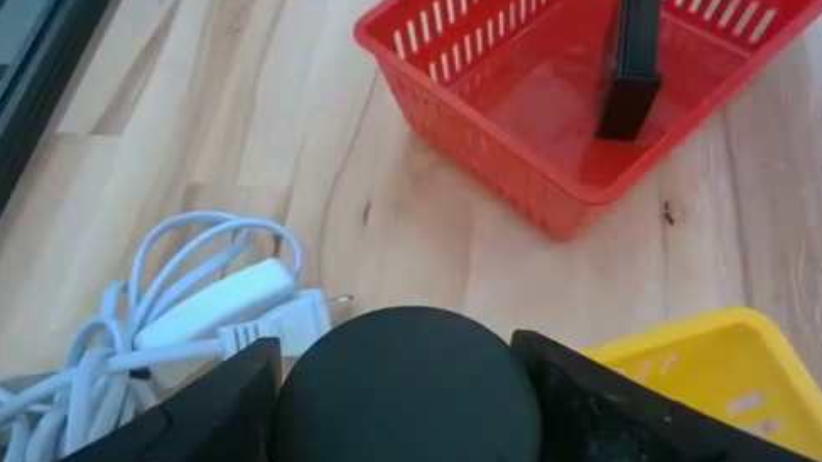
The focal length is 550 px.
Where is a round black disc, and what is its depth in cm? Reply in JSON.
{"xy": [407, 429], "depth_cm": 8.8}
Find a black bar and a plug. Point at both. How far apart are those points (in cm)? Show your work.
Black bar: at (635, 48), depth ≈ 20.0 cm
Plug: at (296, 319), depth ≈ 18.7 cm
Difference across the image ≈ 15.8 cm
Depth difference = 20.0 − 18.7 = 1.3 cm
Distance = √(difference across the image² + depth difference²) = √(15.8² + 1.3²) = 15.9 cm
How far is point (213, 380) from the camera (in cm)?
8.3
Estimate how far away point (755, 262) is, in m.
0.20
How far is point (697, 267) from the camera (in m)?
0.20
